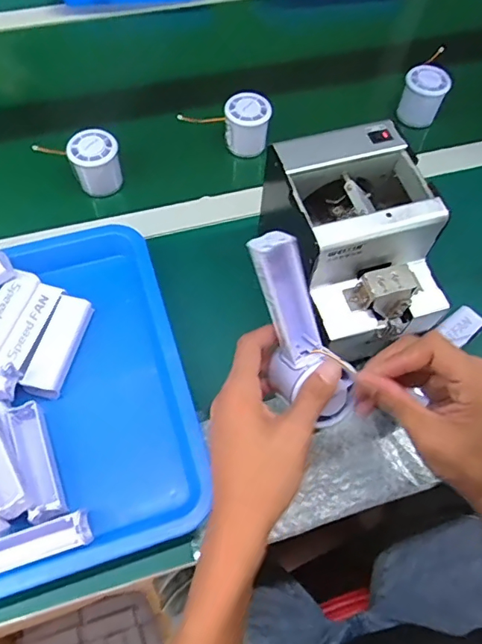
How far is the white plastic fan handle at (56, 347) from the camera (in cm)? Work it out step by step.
Edge pixels: (83, 299), (35, 396)
Real size ≈ 10.7 cm
Size in the image = √((83 − 35)² + (396 − 299)²) = 108 px
Focal length ≈ 500 px
Distance from the camera = focal length × real size / size in the image = 500 × 10.7 / 108 = 49.5 cm
